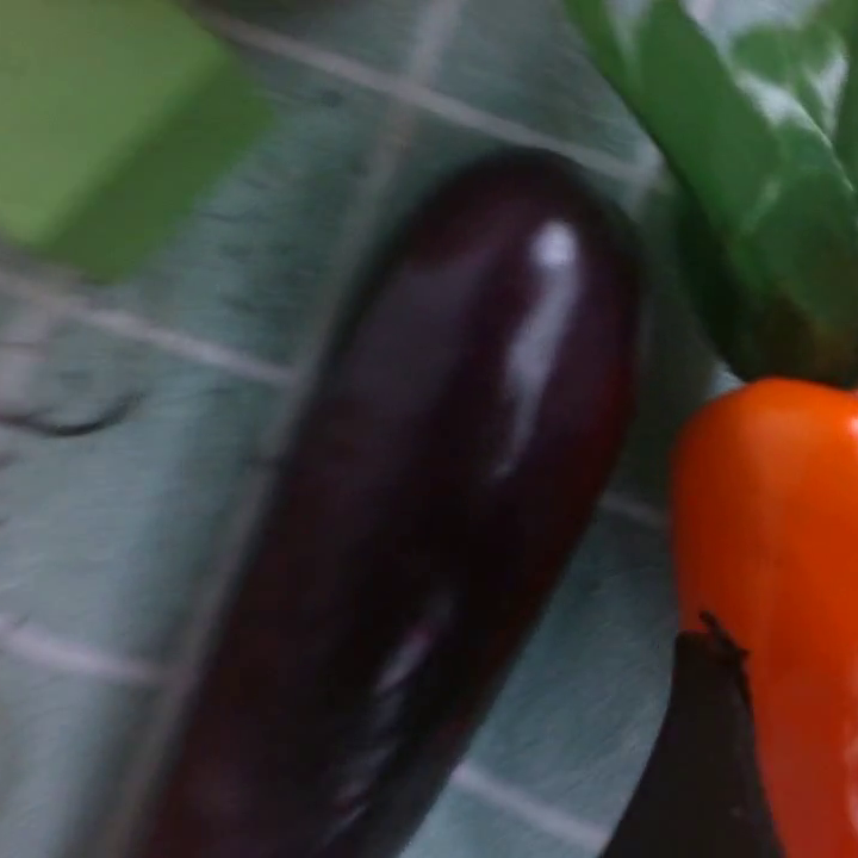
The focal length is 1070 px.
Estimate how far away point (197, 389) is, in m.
0.164
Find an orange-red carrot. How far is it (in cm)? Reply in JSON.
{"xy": [833, 573], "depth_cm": 12.3}
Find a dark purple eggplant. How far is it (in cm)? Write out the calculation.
Pixel: (439, 476)
Edges: (276, 479), (553, 589)
Span in pixels = sqrt((553 - 276)^2 + (589 - 479)^2) = 298 px
Actual span: about 3.9 cm
Distance from the camera = focal length * actual span / span in pixels = 1070 * 3.9 / 298 = 14.0 cm
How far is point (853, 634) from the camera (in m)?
0.123
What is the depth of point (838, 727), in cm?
12.3
